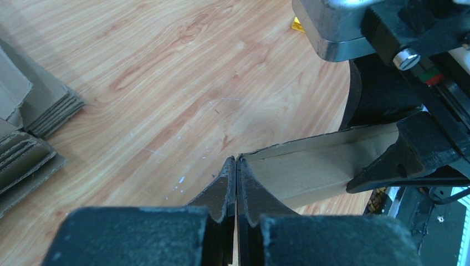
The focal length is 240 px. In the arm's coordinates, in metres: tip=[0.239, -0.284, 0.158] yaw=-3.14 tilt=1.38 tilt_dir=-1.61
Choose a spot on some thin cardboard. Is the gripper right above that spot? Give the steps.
Thin cardboard: at (304, 168)
Where the gripper would land: (211, 208)
Error right in the picture ≈ 0.052 m
Error up in the picture ≈ 0.005 m
Picture right, in the arm's axes = (cos(yaw), sin(yaw)) = (cos(-3.14), sin(-3.14)) = (-1.000, -0.002)
Picture up, in the arm's axes = (-sin(yaw), cos(yaw)) = (0.002, -1.000)
Move = error right × picture right + error up × picture up = 0.052 × (-1.000, -0.002) + 0.005 × (0.002, -1.000) = (-0.052, -0.005) m
Target = tip + move = (0.239, -0.284) + (-0.052, -0.005) = (0.187, -0.289) m
Distance to move = √((-0.052)² + (-0.005)²) = 0.052 m
Lined up (within 0.02 m)? 0.052 ≥ 0.02, so no
